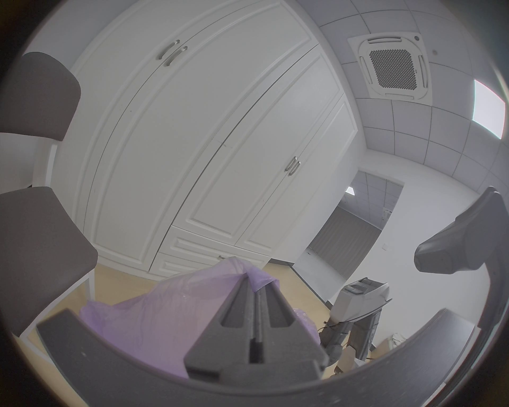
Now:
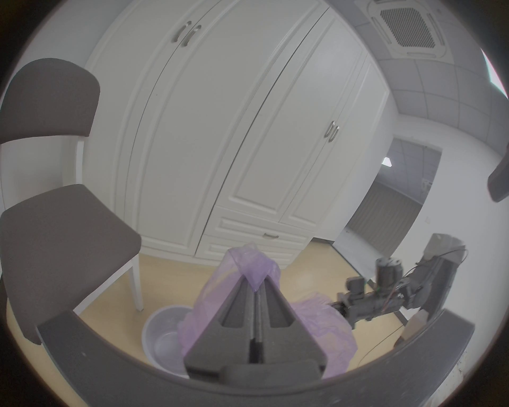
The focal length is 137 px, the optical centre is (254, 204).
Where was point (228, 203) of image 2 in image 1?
[184, 224]
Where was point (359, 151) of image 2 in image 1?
[318, 185]
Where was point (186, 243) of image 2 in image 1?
[142, 258]
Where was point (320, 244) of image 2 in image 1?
[279, 266]
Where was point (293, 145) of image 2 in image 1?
[253, 176]
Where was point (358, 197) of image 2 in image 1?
[319, 222]
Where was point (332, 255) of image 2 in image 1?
[291, 277]
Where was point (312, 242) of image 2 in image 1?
[270, 264]
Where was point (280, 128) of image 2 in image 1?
[241, 159]
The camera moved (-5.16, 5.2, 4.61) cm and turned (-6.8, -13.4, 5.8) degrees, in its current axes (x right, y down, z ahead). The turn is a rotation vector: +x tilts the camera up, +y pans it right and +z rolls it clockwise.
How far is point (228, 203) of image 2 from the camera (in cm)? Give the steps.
Same point in image 1: (184, 224)
Lens distortion: small
Without the rotation = (184, 224) rotated by (6.8, 13.4, -5.8) degrees = (223, 211)
Parallax in y = 211 - 203 = 8 px, too small to triangulate
Depth by eye ~ 64.4 cm
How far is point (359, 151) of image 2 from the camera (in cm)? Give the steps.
Same point in image 1: (318, 185)
Lens distortion: too large to triangulate
Depth by eye ~ 76.9 cm
